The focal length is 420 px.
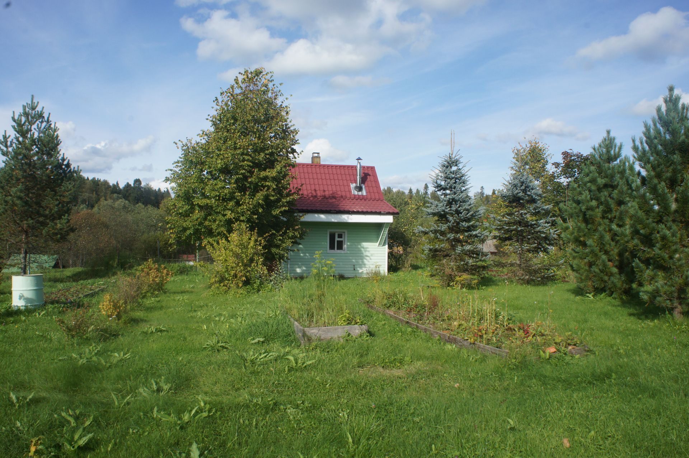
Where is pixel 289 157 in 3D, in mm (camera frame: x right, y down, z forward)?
(-2098, -2740, 16078)

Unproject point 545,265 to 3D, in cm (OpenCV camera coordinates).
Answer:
(692, 125, 1452)

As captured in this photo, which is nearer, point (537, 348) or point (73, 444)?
point (73, 444)

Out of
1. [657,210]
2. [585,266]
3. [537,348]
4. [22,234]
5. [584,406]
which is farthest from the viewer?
[22,234]

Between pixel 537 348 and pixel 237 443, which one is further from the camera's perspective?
pixel 537 348

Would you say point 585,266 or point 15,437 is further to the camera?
point 585,266

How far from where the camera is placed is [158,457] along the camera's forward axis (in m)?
3.51

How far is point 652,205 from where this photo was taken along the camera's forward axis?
8000 millimetres

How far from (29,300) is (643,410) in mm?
11500

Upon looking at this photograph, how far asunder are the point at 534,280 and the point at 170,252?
25.3m

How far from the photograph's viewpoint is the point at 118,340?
6.90 meters

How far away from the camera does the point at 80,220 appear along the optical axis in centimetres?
2412

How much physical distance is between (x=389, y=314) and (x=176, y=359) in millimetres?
4522

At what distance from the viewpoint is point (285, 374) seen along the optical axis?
17.7ft

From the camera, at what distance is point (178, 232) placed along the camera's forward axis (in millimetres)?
15875

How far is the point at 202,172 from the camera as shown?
15508 millimetres

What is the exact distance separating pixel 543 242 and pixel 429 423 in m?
12.8

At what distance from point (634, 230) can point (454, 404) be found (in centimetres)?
632

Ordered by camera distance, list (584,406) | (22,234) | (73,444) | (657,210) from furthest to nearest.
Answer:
1. (22,234)
2. (657,210)
3. (584,406)
4. (73,444)

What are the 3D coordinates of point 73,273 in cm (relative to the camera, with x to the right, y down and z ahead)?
(-1355, 223, 2109)

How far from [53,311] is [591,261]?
41.8ft

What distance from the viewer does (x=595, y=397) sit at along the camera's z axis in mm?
4641

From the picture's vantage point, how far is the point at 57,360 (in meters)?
5.73
